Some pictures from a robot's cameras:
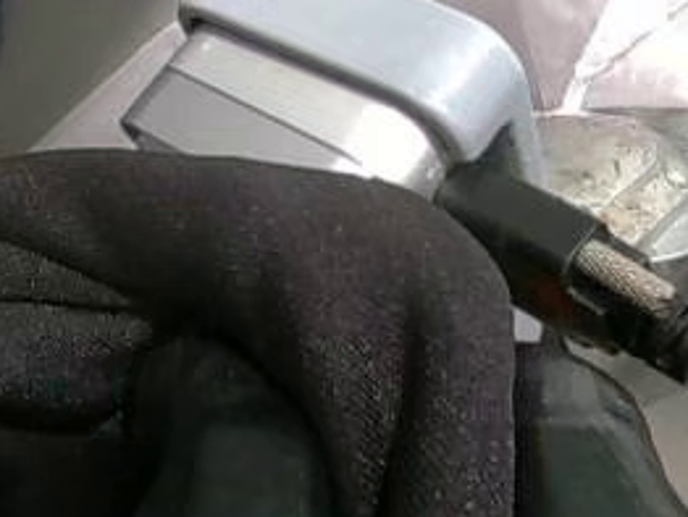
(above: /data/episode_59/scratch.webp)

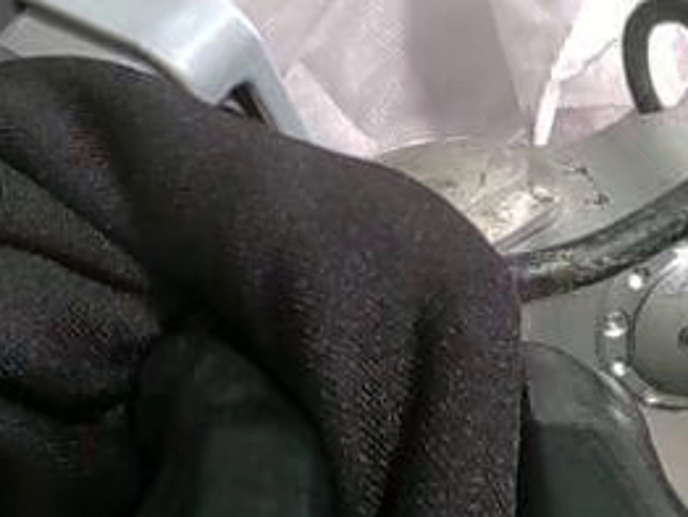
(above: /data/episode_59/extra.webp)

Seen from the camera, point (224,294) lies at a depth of 3.4 inches.
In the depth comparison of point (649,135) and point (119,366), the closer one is point (119,366).
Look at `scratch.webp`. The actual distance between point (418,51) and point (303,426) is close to 2.1 inches.
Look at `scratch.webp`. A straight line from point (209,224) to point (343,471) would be 1.0 inches long.
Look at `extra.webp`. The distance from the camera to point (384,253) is 3.1 inches.
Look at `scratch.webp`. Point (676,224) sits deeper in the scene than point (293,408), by 5.0 inches.
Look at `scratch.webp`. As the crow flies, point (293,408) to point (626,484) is 0.9 inches.
